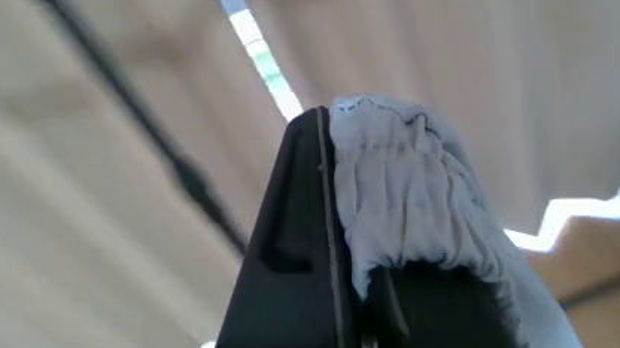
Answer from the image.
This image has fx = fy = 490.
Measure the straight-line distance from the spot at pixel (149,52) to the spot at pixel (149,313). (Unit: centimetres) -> 67.9 cm
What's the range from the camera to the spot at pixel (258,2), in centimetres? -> 68.7 cm
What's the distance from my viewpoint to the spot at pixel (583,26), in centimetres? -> 84.2 cm
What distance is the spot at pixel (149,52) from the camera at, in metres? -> 0.727 m
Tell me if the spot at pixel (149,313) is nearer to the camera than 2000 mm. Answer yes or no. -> yes
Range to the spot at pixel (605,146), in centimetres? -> 105.0 cm
